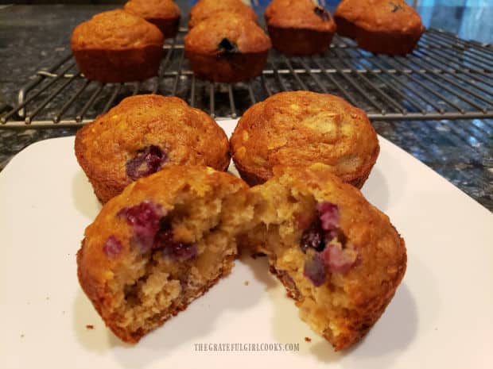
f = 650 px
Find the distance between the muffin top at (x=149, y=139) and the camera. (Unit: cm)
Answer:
29.9 cm or so.
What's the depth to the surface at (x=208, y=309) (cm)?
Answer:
I'd estimate 27.0 cm.
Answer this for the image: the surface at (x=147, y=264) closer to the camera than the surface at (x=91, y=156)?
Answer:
Yep
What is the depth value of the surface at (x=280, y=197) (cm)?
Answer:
I'd estimate 27.2 cm.
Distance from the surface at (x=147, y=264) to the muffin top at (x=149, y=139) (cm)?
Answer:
About 6.6 cm apart.
